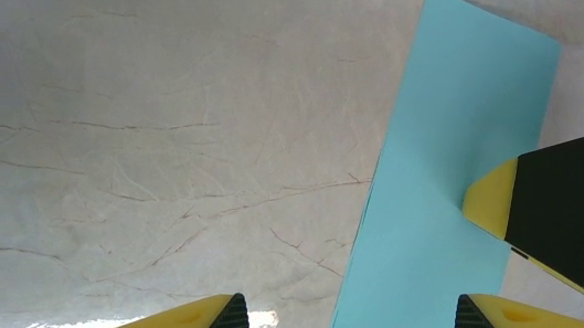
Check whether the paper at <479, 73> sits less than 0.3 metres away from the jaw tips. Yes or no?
Yes.

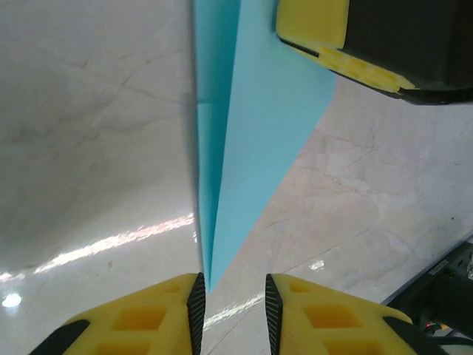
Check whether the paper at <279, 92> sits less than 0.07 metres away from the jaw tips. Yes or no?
No.

